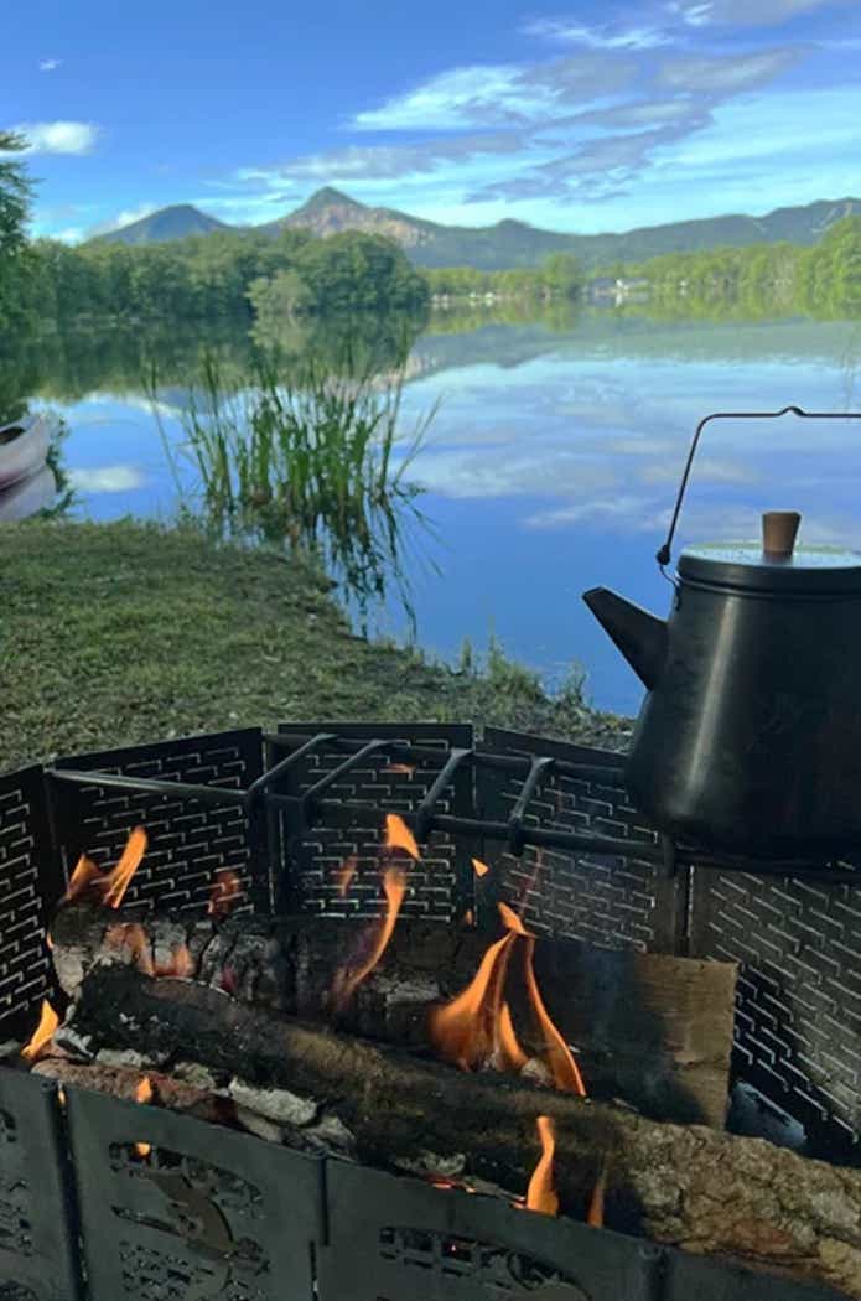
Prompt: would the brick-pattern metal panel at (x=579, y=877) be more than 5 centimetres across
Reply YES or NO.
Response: YES

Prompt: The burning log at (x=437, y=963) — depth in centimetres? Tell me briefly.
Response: The depth of the burning log at (x=437, y=963) is 84.6 centimetres.

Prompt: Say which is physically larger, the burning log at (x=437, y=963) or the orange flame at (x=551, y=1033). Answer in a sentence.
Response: If the orange flame at (x=551, y=1033) and the burning log at (x=437, y=963) were placed side by side, the bigger would be the burning log.

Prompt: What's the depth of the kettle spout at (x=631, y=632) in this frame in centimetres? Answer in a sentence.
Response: Seen from the camera, the kettle spout at (x=631, y=632) lies at a depth of 71.0 centimetres.

